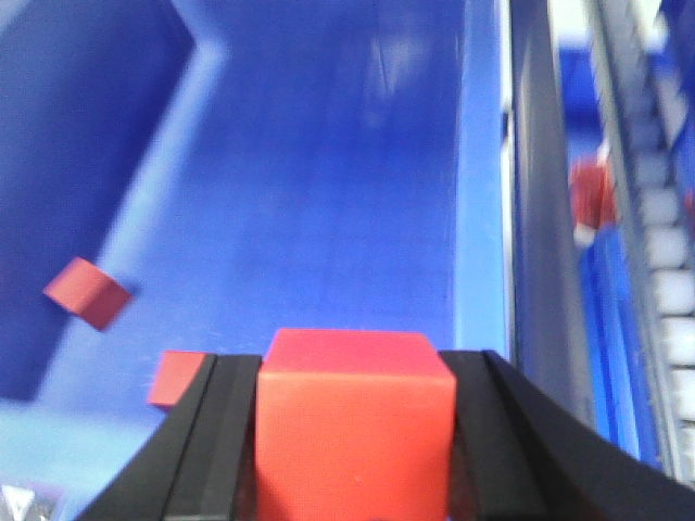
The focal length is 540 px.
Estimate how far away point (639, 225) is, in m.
0.404
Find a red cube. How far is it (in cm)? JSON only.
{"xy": [352, 422], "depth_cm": 9.1}
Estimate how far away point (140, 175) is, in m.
0.474
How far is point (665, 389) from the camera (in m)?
0.341
